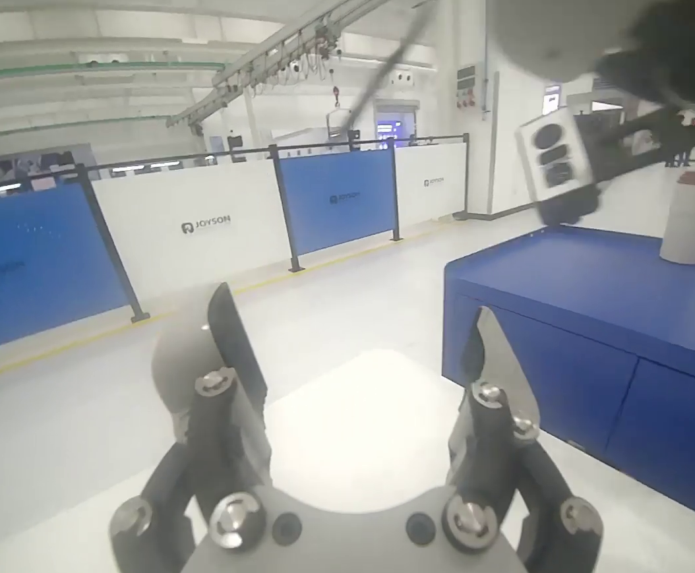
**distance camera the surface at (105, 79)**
About 4.17 metres.

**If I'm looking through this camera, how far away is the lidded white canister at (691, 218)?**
About 0.49 metres.

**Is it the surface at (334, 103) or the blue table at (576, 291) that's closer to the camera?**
The blue table at (576, 291).

